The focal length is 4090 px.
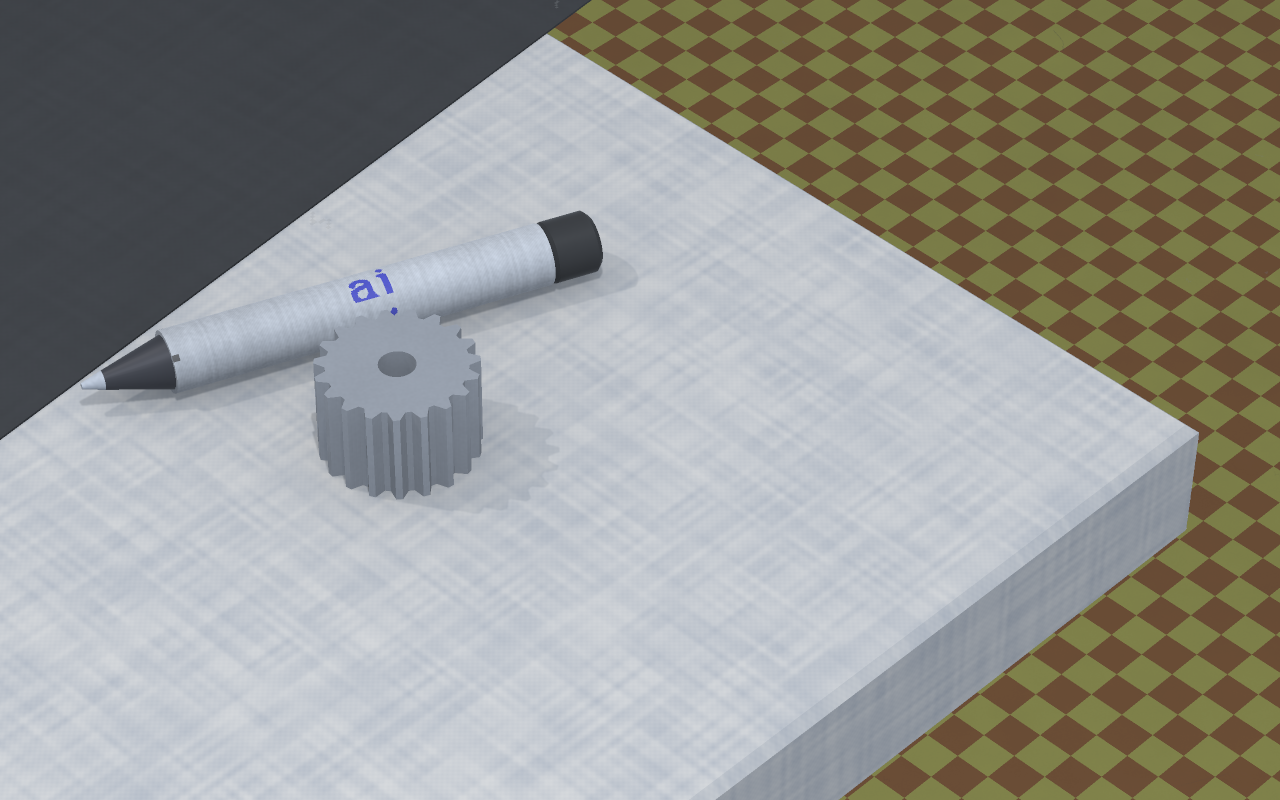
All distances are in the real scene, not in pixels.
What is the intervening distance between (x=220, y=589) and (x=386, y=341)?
0.06 metres

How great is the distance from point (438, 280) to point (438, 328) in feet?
0.08

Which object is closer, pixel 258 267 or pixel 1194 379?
pixel 258 267

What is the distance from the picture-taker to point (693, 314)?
793mm

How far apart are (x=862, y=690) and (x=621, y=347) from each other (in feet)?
0.32

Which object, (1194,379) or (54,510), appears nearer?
(54,510)

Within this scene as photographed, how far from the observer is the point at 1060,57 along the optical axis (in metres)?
2.13

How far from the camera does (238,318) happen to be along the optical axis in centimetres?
77.2

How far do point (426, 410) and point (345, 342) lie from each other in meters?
0.02

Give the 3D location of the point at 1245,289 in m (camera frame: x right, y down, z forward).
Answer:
(0.295, -0.054, 1.989)

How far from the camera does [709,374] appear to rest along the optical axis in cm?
78.0

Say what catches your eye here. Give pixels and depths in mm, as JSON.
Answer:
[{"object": "marker", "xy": [354, 297], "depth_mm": 778}]

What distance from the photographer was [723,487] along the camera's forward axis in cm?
75.7

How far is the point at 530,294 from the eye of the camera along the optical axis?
0.80 metres

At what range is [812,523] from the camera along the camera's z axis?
75.0 centimetres

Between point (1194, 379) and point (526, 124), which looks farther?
point (1194, 379)

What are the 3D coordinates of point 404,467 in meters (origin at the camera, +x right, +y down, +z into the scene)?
(-0.043, 0.012, 0.750)

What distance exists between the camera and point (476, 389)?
0.75 meters
